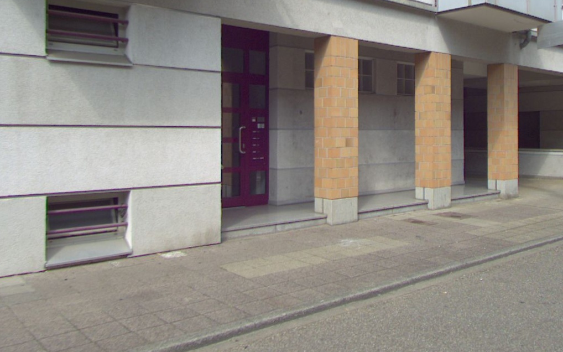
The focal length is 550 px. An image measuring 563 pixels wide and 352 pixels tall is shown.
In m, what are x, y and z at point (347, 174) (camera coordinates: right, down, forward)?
(1.02, -0.02, 8.56)

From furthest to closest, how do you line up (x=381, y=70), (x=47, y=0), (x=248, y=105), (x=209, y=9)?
1. (x=381, y=70)
2. (x=248, y=105)
3. (x=209, y=9)
4. (x=47, y=0)

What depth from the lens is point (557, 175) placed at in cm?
1517

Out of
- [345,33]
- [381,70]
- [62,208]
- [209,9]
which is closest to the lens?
[62,208]

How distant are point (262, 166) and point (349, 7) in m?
2.94

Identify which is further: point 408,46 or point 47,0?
point 408,46

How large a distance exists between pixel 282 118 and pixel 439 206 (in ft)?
10.8

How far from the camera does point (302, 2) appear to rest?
7.79 meters

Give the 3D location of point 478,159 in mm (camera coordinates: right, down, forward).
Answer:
(6178, -511, 17143)

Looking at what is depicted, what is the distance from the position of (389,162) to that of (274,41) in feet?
11.8

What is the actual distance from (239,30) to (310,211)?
3.17 metres

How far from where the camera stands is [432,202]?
1009cm

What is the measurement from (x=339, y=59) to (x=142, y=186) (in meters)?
3.64

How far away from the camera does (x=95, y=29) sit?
6213mm

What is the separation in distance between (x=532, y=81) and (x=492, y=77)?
850 cm

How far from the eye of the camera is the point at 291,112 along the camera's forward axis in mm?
9551

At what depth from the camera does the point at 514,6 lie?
31.3 ft

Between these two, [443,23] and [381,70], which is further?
[381,70]

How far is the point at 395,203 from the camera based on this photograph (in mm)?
9613

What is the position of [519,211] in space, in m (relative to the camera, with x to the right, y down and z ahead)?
(4.27, 0.60, 9.91)

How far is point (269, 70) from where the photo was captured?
9423 mm

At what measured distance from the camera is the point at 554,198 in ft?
38.0

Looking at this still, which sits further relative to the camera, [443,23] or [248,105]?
[443,23]
